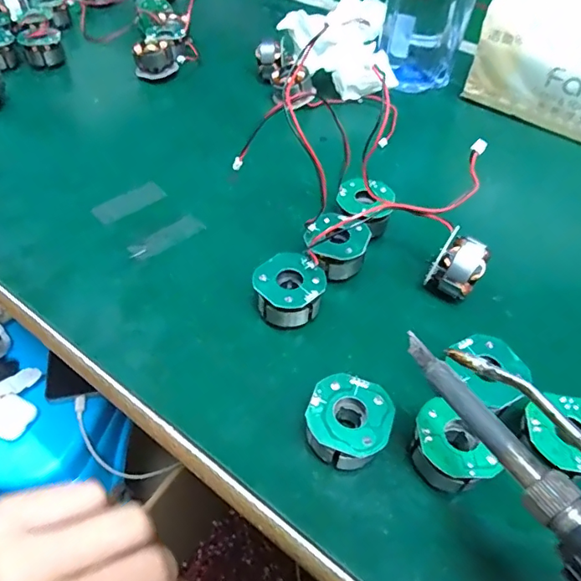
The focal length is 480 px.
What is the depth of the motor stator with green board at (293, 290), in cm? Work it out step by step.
Edges: (289, 252), (289, 329)
Physical size ~ 3.6 cm
Size in pixels = 329 - 252 = 77 px
Depth = focal length * physical size / size in pixels = 480 * 3.6 / 77 = 22.4 cm
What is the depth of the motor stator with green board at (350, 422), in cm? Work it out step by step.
Edges: (348, 374), (348, 471)
Physical size ~ 3.7 cm
Size in pixels = 471 - 374 = 97 px
Depth = focal length * physical size / size in pixels = 480 * 3.7 / 97 = 18.3 cm
